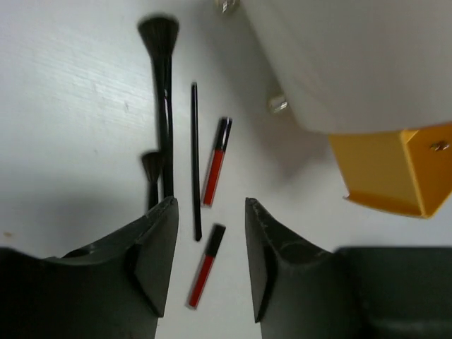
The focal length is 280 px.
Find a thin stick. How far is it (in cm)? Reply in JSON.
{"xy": [195, 162], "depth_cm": 30.8}
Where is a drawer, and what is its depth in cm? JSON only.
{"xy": [395, 169], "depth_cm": 21.8}
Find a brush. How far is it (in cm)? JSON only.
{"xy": [167, 106], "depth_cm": 27.9}
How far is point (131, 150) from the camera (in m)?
0.28
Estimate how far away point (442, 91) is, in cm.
16.1
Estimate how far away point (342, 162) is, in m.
0.26
